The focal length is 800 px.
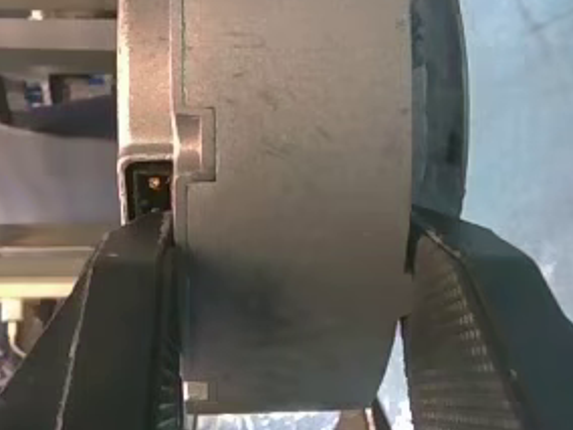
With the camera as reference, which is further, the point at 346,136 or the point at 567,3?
the point at 567,3

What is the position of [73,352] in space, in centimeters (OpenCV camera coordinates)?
(-1.9, 1.2, 7.0)

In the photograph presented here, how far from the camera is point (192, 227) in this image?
8.4 cm

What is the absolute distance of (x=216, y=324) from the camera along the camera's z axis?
90mm

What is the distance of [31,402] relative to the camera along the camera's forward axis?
0.219 feet

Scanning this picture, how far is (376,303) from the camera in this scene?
90mm

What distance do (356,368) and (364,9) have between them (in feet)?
0.135

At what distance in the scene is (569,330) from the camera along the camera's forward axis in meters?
0.074

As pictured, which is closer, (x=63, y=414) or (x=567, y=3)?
(x=63, y=414)

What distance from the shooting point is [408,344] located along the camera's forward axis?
0.092 meters

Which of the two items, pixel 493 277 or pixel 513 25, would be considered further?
pixel 513 25

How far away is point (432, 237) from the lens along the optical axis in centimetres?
8.5

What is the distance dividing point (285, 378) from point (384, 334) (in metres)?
0.013

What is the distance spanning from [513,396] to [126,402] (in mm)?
31

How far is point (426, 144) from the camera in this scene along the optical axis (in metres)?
0.100

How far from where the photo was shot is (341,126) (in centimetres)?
8.3

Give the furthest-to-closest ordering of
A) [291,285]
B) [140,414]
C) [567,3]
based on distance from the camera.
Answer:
[567,3]
[291,285]
[140,414]

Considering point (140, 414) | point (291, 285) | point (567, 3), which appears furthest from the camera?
point (567, 3)

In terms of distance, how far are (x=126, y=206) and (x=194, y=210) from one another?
1.8 cm

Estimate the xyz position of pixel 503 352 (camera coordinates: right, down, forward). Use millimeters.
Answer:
(18, 11, 71)

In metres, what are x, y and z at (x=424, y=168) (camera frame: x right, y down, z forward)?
(0.017, -0.006, 0.100)

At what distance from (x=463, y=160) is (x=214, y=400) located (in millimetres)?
42
